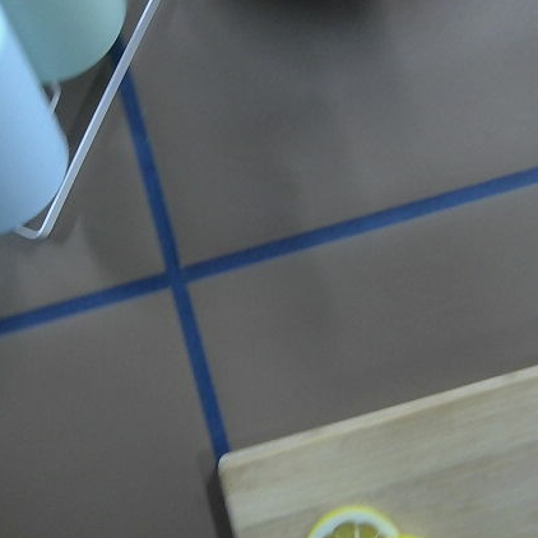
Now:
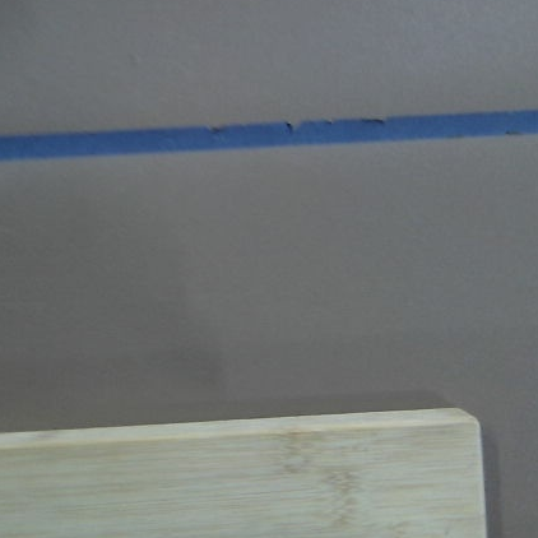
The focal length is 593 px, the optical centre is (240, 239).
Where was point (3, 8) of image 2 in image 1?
[400, 119]
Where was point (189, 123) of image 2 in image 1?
[534, 165]
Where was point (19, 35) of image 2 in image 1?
[415, 134]
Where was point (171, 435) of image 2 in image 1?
out of view
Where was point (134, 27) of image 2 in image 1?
[484, 112]
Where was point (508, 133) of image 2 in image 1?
out of view
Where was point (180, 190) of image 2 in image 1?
out of view
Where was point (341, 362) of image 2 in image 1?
out of view
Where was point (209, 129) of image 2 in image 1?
out of view
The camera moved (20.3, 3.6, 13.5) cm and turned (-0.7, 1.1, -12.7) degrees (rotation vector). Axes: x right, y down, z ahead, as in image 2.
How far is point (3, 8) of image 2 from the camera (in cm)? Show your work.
Same point in image 1: (400, 119)
Lens distortion: small
Corrected for the turn = (400, 119) rotated by (0.7, -1.1, 12.7) degrees = (411, 149)
Shift in x = 411 − 3 = 408 px
Pixels from centre = 411 − 240 = 171 px
Depth = (focal length × move right − pixels from centre × move ahead) / shift = (593 × 20.3 − 171 × 13.5) / 408 = (12037.9 − 2308.5) / 408 = 9729.4 / 408 = 23.8 cm
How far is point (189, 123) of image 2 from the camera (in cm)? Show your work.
Same point in image 1: (534, 165)
Lens distortion: small
Corrected for the turn = (534, 165) rotated by (0.7, -1.1, 12.7) degrees = (530, 223)
Shift in x = 530 − 189 = 341 px
Pixels from centre = 530 − 240 = 290 px
Depth = (focal length × move right − pixels from centre × move ahead) / shift = (593 × 20.3 − 290 × 13.5) / 341 = (12037.9 − 3915) / 341 = 8122.9 / 341 = 23.8 cm
